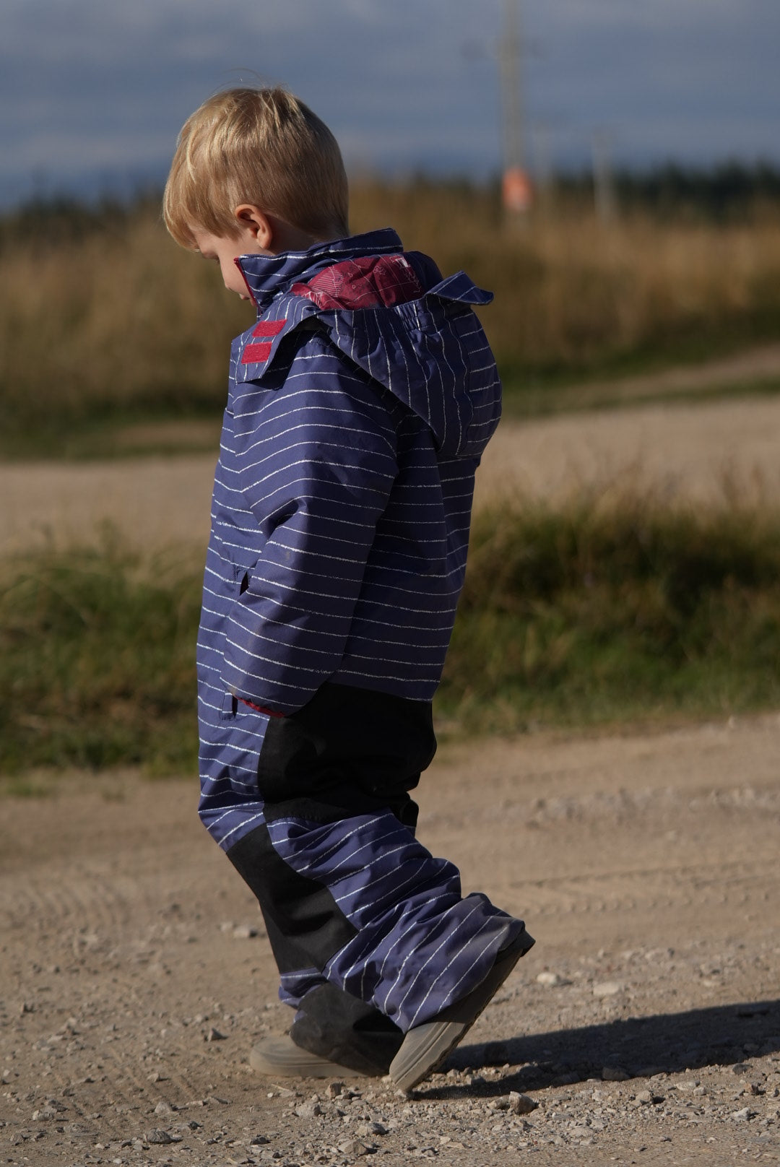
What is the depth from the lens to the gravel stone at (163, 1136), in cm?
618.0
